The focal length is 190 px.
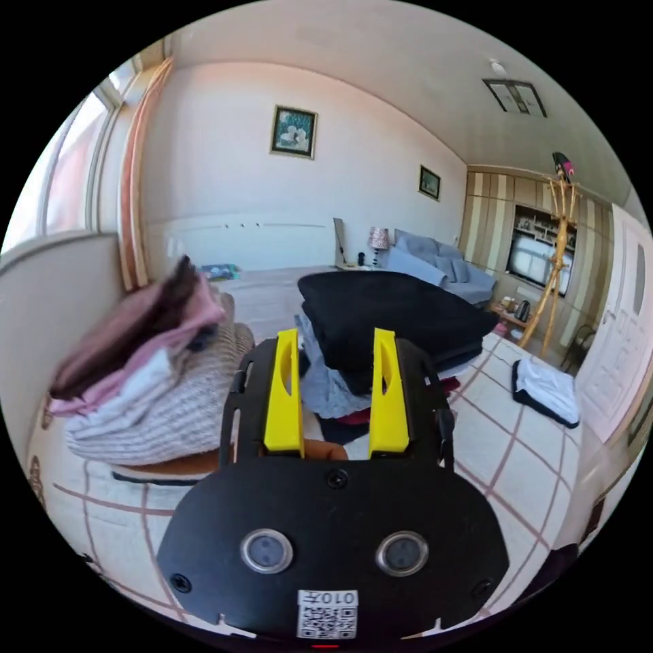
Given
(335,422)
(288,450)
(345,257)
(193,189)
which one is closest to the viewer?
(288,450)

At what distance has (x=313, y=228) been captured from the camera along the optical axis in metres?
1.860

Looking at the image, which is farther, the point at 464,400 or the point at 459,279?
the point at 459,279

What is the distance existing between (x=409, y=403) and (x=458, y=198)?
4.178 meters

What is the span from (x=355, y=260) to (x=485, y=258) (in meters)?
2.646

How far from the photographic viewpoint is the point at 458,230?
284.2 centimetres

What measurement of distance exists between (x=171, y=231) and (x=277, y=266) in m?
1.157

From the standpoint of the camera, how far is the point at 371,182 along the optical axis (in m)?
1.859

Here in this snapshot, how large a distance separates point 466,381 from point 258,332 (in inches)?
29.21

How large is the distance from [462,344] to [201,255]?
81.07 inches

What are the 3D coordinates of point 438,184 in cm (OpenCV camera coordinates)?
(175.2, -239.1, 221.4)

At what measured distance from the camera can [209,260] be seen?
156.1cm

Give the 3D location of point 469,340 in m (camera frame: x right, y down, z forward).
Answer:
(0.248, 0.012, 0.287)

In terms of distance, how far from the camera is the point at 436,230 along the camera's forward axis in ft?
8.539

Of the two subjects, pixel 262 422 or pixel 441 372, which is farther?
pixel 441 372

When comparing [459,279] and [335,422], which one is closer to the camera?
[335,422]

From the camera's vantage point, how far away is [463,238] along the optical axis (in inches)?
114.86

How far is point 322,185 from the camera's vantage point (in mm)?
1678

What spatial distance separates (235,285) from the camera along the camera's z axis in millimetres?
1216

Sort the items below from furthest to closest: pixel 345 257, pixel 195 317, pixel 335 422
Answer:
pixel 345 257, pixel 335 422, pixel 195 317

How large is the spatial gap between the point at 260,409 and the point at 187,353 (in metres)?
0.174

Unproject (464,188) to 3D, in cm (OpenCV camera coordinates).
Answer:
(259.6, -277.0, 245.7)

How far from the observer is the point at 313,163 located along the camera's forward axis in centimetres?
152.3
